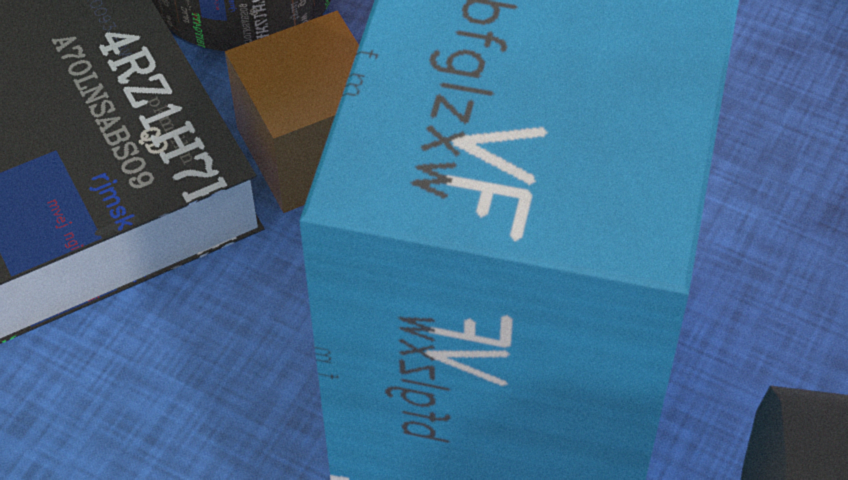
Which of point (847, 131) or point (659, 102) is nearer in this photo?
point (659, 102)

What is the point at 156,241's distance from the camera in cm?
55.3

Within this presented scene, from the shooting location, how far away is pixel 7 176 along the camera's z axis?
0.55m

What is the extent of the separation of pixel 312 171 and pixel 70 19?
0.351 feet

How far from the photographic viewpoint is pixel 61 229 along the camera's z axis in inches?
21.20

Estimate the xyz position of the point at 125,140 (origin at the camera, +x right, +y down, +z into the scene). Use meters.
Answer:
(-0.102, -0.034, 0.559)

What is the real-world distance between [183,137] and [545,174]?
337 mm

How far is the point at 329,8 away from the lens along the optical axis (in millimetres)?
636

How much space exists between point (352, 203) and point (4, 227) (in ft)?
1.08

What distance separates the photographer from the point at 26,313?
1.797 ft

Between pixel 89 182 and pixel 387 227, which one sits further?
pixel 89 182

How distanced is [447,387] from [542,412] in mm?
16

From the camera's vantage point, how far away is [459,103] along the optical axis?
0.808ft

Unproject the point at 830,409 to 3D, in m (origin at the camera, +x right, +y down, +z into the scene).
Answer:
(0.069, 0.029, 0.277)

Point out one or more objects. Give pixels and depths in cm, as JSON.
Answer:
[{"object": "cube", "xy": [291, 100], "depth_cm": 55.5}]

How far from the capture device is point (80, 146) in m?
0.56

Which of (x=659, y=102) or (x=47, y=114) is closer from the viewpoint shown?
(x=659, y=102)

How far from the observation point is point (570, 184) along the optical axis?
0.24 m
